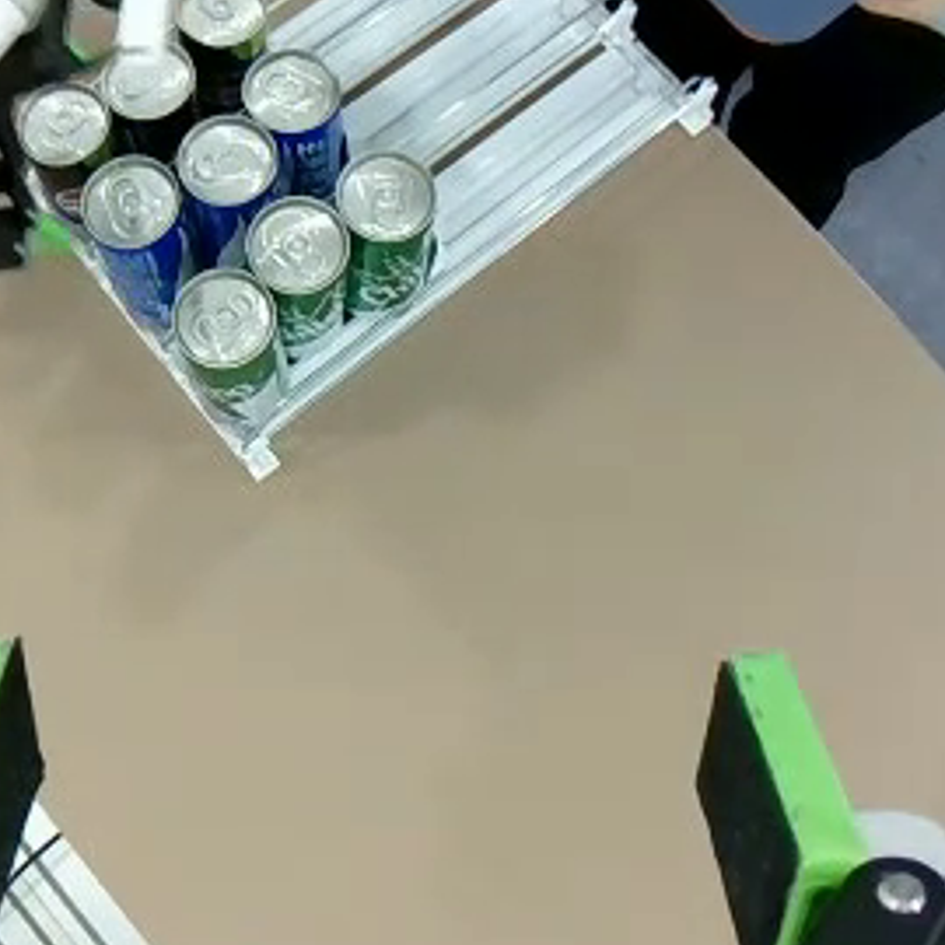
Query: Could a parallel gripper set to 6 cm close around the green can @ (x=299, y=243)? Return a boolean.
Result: true
